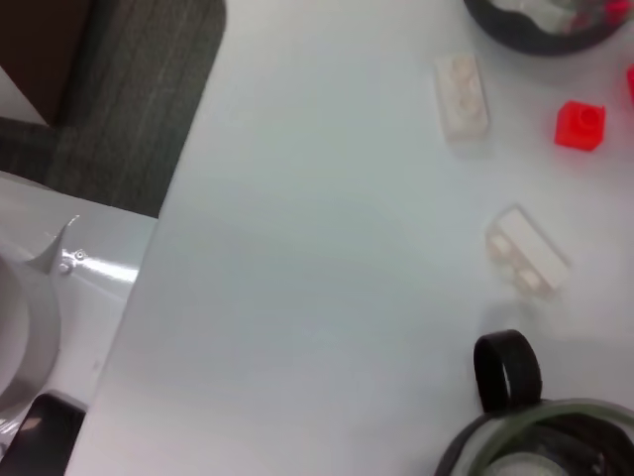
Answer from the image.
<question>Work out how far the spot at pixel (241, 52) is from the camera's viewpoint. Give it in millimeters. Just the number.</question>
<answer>252</answer>
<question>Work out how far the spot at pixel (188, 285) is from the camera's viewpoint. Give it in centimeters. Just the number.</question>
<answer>22.7</answer>
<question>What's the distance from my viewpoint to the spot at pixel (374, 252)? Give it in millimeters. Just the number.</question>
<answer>233</answer>
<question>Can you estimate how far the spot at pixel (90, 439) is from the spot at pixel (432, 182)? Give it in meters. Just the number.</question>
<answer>0.159</answer>
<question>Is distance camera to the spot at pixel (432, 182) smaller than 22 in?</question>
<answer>Yes.</answer>
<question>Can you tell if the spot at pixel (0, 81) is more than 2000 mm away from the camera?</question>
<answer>No.</answer>
